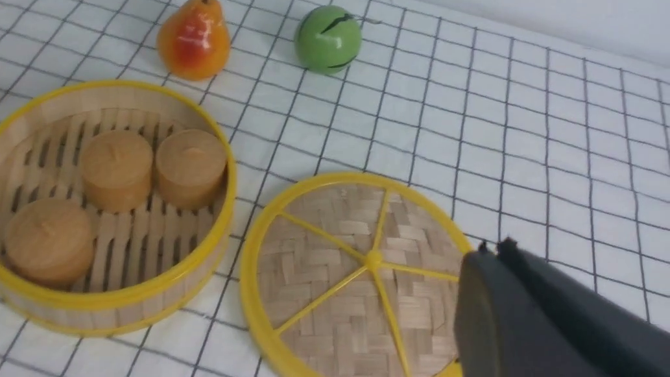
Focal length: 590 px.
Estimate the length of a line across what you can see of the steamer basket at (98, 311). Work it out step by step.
Actual size ~ 23.5 cm
Opposite edges: (53, 91), (158, 320)
Size in pixels = sqrt((158 - 53)**2 + (320 - 91)**2) = 252 px
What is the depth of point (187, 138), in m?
0.535
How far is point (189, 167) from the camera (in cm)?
51.5
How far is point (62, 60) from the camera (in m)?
0.677
